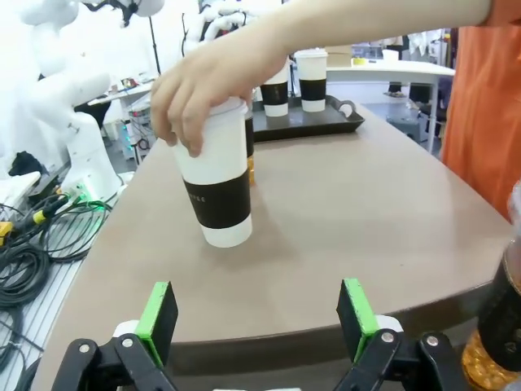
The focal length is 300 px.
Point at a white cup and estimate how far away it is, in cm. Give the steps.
Pixel: (216, 178)
Endpoints: (181, 175), (248, 171)
Size in pixels = √((248 - 181)² + (175 - 171)²) = 67 px
Physical size ≈ 7.1 cm
Depth = focal length × physical size / size in pixels = 300 × 7.1 / 67 = 31.8 cm
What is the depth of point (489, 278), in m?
0.25
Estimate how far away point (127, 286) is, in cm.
30.6
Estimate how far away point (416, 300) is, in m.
0.25
